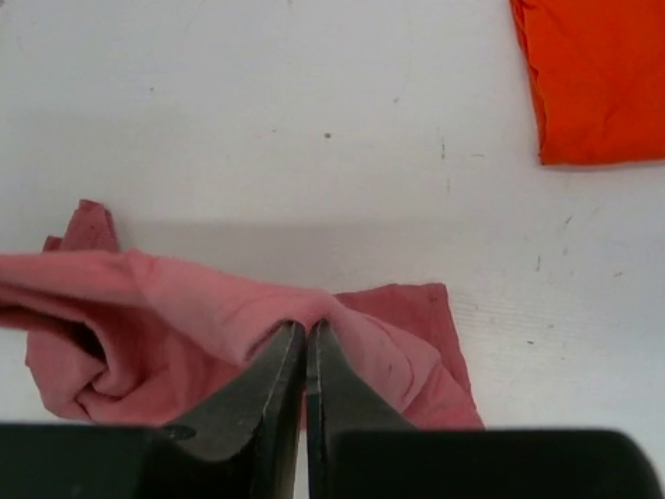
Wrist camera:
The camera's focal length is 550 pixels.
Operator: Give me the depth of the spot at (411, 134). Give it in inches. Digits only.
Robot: 20.7
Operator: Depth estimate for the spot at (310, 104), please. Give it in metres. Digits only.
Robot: 0.555
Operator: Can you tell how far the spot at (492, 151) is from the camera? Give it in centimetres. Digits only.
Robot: 50.5
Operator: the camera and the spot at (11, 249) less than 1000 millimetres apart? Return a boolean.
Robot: True
